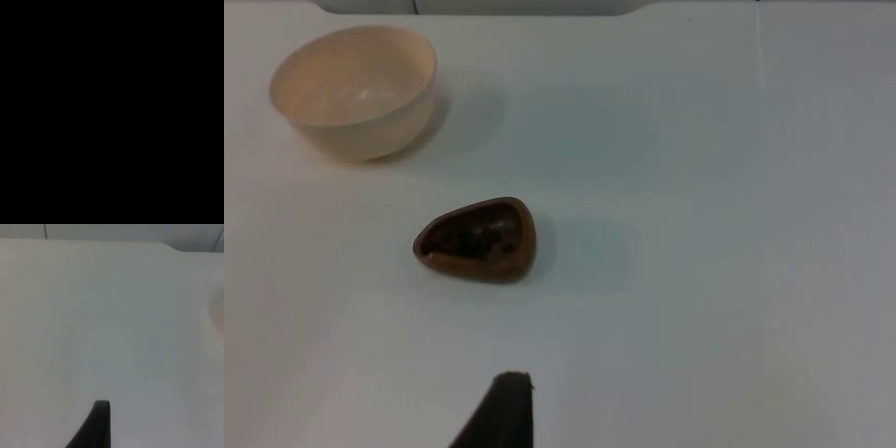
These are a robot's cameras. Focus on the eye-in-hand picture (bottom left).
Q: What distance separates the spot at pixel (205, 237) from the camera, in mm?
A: 661
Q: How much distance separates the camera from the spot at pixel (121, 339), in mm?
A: 535
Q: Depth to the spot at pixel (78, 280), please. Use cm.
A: 60.2
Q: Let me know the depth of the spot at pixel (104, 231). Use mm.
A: 631
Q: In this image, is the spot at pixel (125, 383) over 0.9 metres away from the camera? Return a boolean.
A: false
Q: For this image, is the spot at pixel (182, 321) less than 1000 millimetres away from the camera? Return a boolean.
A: true
